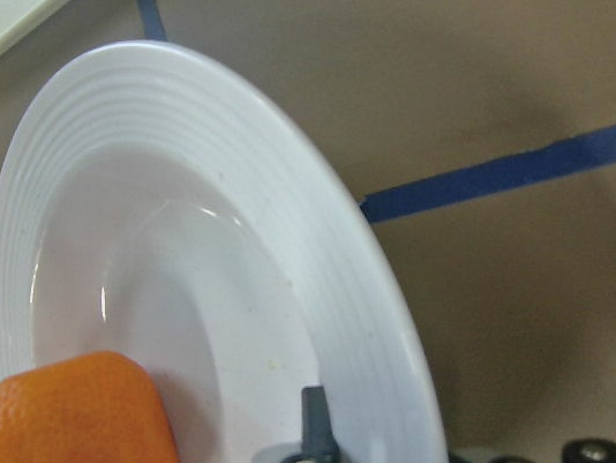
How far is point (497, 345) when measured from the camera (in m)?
0.165

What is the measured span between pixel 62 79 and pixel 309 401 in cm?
13.2

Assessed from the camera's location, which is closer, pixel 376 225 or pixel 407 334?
pixel 407 334

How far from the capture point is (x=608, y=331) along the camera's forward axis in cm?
15.2

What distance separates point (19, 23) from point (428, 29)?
200 mm

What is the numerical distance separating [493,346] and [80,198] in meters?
0.154

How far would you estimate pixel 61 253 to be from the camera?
0.720ft

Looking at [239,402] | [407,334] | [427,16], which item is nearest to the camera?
[407,334]

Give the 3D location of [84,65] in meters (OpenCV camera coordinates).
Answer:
(-0.070, -0.052, 0.167)

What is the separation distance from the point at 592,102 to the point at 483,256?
0.052m

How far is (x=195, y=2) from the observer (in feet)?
0.676

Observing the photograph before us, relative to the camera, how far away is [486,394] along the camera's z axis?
168mm

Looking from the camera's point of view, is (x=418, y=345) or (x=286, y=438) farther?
(x=286, y=438)

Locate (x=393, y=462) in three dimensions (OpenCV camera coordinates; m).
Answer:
(0.018, 0.048, 0.111)

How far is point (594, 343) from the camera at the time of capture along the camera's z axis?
0.506ft

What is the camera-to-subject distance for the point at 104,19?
231 mm

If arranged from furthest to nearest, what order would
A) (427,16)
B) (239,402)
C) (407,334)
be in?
(239,402) → (427,16) → (407,334)

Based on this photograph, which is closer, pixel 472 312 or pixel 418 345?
pixel 418 345

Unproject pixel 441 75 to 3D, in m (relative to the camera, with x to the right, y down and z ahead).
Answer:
(0.041, -0.048, 0.165)

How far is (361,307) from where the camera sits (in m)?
0.114

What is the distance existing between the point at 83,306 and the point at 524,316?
174mm

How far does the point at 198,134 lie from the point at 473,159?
0.270 feet

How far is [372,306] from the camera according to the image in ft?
0.369
